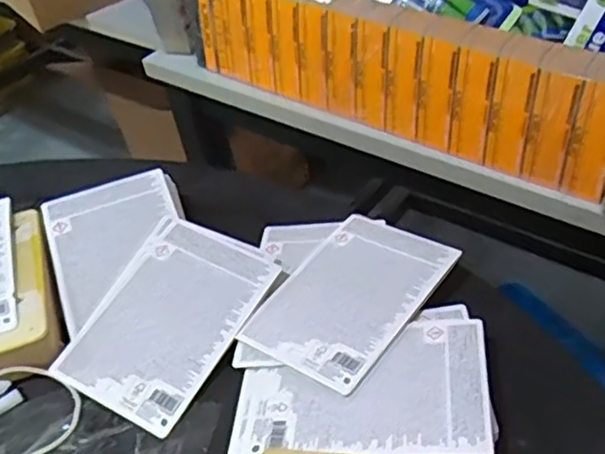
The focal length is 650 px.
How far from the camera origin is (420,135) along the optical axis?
26.49 inches

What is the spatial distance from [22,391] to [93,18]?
65.5 centimetres

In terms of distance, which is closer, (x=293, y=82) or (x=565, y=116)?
(x=565, y=116)

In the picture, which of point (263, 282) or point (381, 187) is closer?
point (263, 282)

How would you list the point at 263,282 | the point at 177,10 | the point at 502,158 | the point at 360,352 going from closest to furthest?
the point at 360,352
the point at 263,282
the point at 502,158
the point at 177,10

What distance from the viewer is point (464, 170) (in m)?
0.65

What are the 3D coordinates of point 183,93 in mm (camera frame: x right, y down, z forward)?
(-160, -180, 895)

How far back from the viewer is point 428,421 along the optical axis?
1.403 ft

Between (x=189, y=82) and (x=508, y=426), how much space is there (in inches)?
23.97

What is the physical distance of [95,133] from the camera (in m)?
2.23

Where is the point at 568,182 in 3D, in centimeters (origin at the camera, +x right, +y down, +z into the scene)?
(24.6, -4.1, 59.5)

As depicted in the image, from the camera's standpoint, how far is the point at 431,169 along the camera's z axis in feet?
2.21

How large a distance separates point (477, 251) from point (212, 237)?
0.91 m

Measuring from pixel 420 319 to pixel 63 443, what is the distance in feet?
0.93

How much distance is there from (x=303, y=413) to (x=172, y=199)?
10.25 inches

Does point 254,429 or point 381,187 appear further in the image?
point 381,187

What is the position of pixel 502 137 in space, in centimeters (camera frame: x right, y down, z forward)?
(19.0, -8.5, 61.5)

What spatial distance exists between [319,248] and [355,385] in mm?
157

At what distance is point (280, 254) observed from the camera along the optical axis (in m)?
0.59

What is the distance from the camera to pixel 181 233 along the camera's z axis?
0.59m

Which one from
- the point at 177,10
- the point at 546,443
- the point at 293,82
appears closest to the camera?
the point at 546,443

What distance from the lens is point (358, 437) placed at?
433mm

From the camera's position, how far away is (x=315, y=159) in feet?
2.70
